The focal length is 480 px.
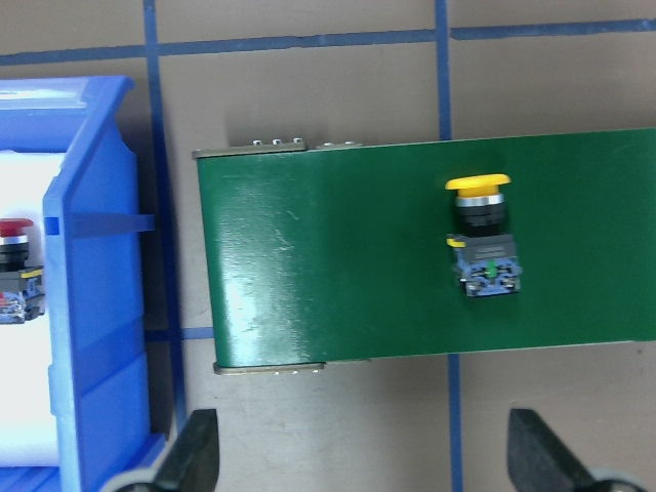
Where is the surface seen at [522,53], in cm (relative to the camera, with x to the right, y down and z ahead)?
(15.7, -15.9, 38.9)

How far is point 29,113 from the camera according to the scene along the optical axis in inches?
13.19

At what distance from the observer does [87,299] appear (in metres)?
0.307

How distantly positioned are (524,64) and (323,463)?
37.9 cm

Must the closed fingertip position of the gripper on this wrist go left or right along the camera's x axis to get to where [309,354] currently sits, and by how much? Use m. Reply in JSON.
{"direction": "left", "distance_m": 0.028}

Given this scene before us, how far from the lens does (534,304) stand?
33.4cm

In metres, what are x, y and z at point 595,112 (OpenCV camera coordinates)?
(0.218, -0.112, 0.391)

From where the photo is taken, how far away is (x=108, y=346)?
13.21 inches

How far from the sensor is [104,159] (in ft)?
1.081

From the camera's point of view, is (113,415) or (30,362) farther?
(30,362)

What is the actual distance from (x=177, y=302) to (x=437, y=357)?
0.227 metres

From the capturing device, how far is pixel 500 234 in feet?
1.070

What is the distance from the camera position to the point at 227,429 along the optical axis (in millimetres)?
416

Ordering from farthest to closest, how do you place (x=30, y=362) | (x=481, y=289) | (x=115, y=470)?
(x=30, y=362) → (x=115, y=470) → (x=481, y=289)

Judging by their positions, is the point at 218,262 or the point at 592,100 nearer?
the point at 218,262

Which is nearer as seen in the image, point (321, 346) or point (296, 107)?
point (321, 346)

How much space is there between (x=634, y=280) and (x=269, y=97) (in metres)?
0.309

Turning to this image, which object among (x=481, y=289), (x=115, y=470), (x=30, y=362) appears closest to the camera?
(x=481, y=289)

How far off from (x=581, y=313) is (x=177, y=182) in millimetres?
327

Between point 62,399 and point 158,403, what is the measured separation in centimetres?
14.7

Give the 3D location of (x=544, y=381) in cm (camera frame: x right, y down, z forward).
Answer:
(18.4, 11.5, 40.9)

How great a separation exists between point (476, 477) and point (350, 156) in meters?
0.301

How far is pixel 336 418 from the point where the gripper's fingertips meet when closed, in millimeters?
270

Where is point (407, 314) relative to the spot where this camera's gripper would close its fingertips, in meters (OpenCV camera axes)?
(0.042, -0.011, 0.176)

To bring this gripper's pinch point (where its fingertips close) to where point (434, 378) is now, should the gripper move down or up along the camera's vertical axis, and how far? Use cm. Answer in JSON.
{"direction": "down", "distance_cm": 5.5}

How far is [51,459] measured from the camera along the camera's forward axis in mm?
393

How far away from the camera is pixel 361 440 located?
41.5cm
